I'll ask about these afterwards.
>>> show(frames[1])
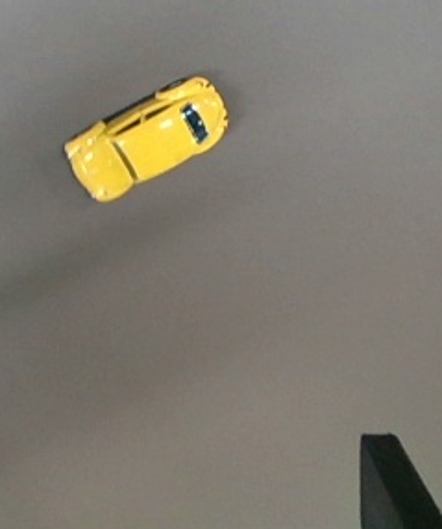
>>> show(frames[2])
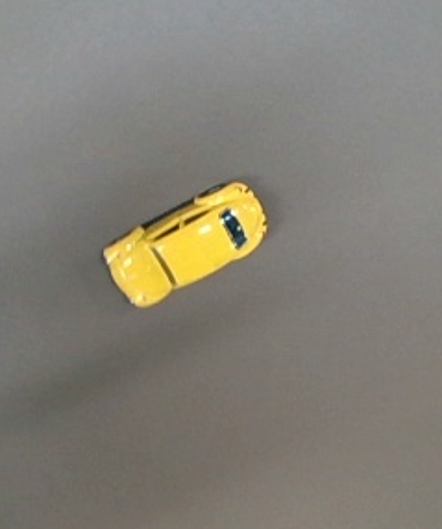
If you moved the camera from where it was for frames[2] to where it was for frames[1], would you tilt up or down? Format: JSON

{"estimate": "down"}

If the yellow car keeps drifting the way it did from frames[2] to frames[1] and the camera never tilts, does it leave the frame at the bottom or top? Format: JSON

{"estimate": "top"}

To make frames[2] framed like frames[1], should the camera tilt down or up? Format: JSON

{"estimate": "down"}

